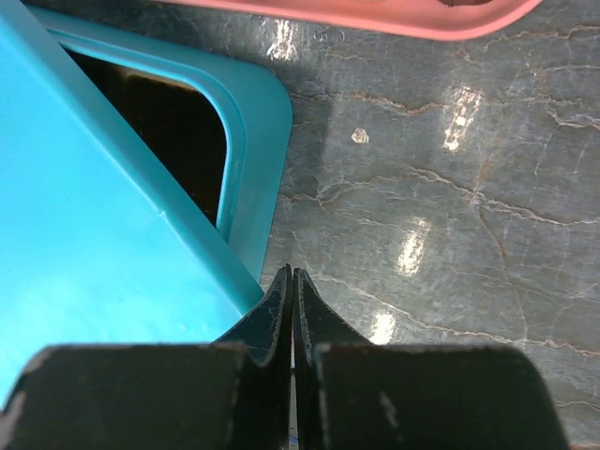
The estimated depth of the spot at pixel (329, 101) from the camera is 15.8cm.
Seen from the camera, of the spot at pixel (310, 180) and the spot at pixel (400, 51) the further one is the spot at pixel (310, 180).
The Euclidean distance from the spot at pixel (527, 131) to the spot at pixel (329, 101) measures 8.0cm.
